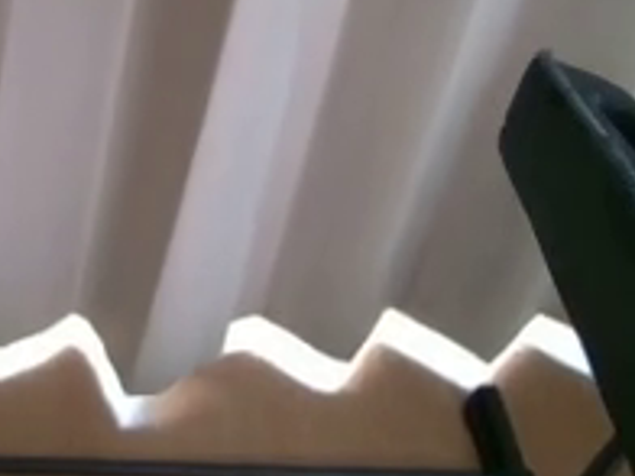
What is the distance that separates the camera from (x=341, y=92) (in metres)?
1.11

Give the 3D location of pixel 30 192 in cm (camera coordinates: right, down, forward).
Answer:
(-29.5, -4.6, 108.6)

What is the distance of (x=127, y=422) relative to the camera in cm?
127.1

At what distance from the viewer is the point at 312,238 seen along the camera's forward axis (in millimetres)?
1259

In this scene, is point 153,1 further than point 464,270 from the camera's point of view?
No

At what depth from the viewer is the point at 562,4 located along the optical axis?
3.564 feet

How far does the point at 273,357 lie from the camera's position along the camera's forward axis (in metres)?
1.39

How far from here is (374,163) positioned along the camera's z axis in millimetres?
1146

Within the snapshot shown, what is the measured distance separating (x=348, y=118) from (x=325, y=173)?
84 mm

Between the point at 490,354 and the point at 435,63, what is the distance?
1.621 ft

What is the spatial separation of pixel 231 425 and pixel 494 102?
0.48m

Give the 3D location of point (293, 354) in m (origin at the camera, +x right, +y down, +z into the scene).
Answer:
(-0.033, 0.145, 1.391)

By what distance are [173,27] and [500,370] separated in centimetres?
71.1

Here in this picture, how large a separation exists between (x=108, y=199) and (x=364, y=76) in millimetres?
297

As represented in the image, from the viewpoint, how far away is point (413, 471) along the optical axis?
4.339 feet

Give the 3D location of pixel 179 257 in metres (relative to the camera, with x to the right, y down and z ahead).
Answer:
(-0.137, 0.020, 1.085)

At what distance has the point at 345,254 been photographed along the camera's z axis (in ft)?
4.09

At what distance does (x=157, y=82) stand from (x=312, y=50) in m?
0.16

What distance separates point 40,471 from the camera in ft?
3.89
